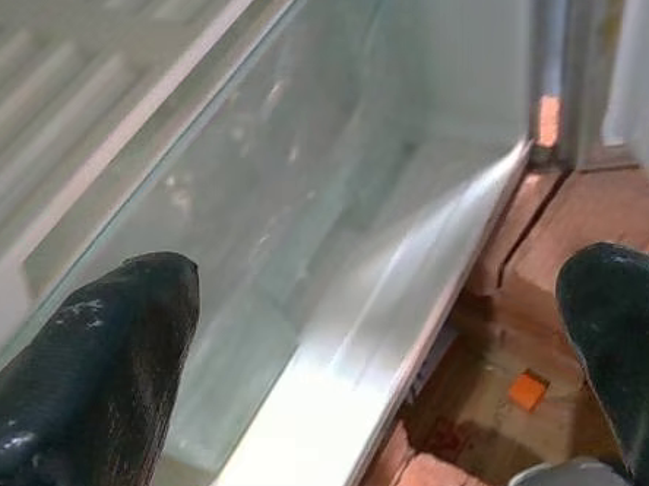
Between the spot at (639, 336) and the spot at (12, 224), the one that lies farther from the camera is the spot at (12, 224).
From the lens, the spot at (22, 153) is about 25.0 centimetres away.
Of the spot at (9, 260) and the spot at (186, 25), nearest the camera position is the spot at (9, 260).
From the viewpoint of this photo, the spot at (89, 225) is 24.2 centimetres away.
